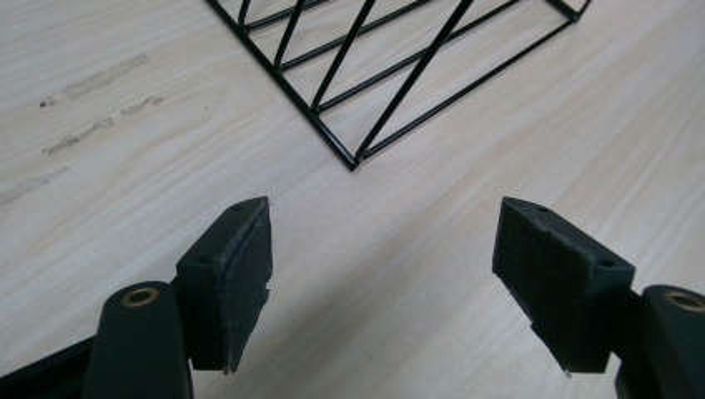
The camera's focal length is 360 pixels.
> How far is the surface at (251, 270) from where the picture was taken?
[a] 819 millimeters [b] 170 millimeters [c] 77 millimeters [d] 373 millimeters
[c] 77 millimeters
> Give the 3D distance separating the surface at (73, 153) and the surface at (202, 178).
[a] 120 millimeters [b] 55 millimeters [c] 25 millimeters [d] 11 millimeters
[b] 55 millimeters
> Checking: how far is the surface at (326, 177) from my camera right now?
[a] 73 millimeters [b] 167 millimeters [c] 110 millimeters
[b] 167 millimeters
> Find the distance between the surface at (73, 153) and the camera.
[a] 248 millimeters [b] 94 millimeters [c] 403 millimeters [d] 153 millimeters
[d] 153 millimeters
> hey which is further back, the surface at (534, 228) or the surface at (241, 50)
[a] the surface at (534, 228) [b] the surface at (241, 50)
[b] the surface at (241, 50)
